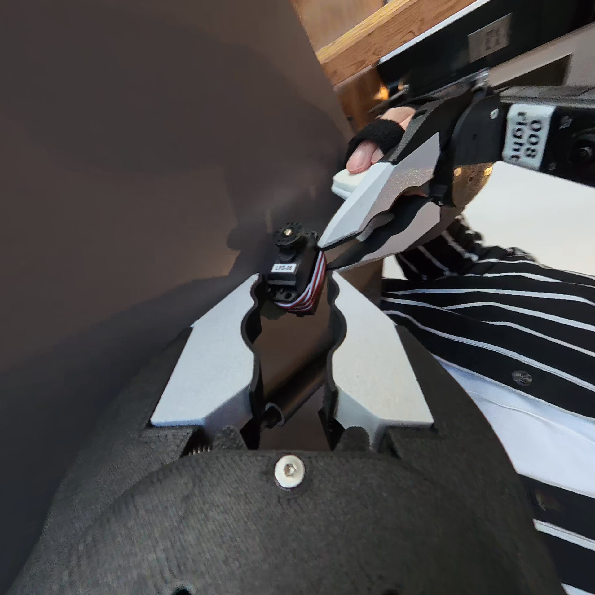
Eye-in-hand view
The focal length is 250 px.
### What depth would a depth sensor at the camera report for the small black servo near (285, 257)? [centimeters] Just the number.
14.9

### Quick one: depth of pixel (389, 553)? [centimeters] Just the number.
4.0

### how far is the striped sleeve near (482, 322) from the small black servo near (285, 257) in real life
[centimeters] Just the number.
24.4

### ok so the striped sleeve near (482, 322) and pixel (459, 288), which one is further away from the camera in this shot
pixel (459, 288)

